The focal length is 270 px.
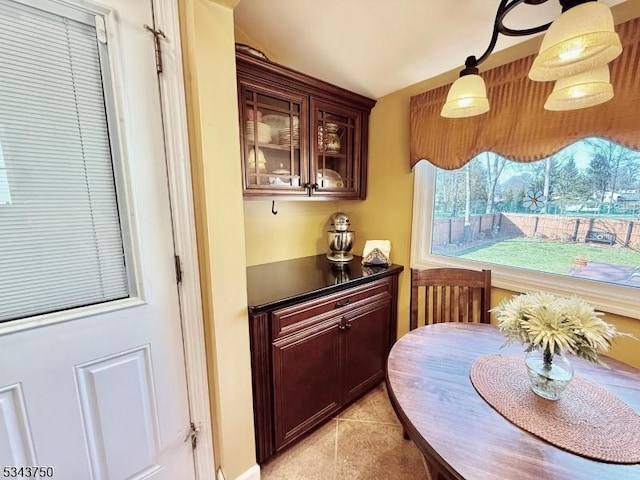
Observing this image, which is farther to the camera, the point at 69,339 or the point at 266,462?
the point at 266,462

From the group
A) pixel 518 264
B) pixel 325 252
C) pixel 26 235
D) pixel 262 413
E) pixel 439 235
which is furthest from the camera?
pixel 325 252

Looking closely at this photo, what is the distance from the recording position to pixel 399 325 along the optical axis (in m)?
2.10

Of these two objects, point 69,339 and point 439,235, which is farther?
point 439,235

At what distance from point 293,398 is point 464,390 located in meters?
0.90

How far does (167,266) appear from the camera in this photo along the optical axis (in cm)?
106

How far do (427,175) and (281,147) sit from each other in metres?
1.02

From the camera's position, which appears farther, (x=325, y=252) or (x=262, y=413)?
(x=325, y=252)

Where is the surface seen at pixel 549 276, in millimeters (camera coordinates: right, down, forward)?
(1253, 199, 1464)

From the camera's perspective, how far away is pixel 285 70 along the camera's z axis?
146 cm

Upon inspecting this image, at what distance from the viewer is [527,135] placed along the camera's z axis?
53.3 inches

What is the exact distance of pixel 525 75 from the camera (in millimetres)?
1328

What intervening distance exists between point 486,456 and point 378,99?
210cm

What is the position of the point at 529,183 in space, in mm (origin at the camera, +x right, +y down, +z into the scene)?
(1184, -319, 1516)

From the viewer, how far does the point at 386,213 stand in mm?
2109

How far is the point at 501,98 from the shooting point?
1420 mm

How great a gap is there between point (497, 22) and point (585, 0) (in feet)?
0.89

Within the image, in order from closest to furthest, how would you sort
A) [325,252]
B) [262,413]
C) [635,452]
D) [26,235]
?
[635,452] < [26,235] < [262,413] < [325,252]

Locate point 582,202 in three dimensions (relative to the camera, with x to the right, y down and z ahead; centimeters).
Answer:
(133, -19, 136)

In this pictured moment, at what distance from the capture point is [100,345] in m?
0.96

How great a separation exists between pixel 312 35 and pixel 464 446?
6.18 feet

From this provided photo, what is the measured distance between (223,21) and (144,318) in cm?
116

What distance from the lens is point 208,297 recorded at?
1.12 meters
